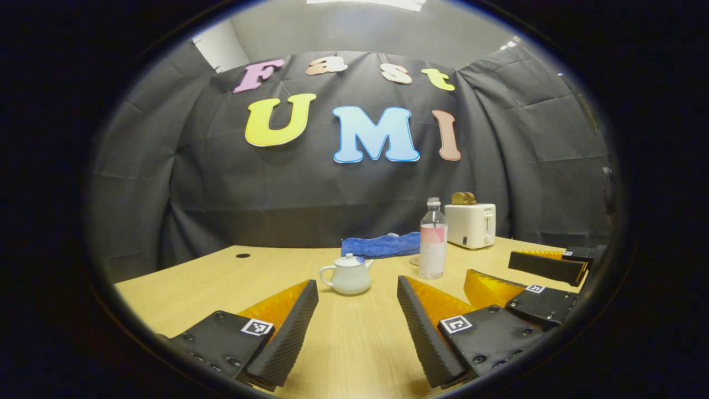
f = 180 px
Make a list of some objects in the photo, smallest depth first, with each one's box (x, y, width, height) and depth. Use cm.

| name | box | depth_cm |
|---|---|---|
| white teapot | [319, 253, 54, 42] | 31.2 |
| clear plastic bottle | [419, 197, 29, 82] | 34.1 |
| white toaster | [444, 203, 52, 46] | 48.4 |
| blue cloth | [341, 232, 79, 27] | 58.9 |
| yellow letter U | [245, 93, 71, 54] | 64.6 |
| blue letter M | [333, 106, 87, 57] | 71.5 |

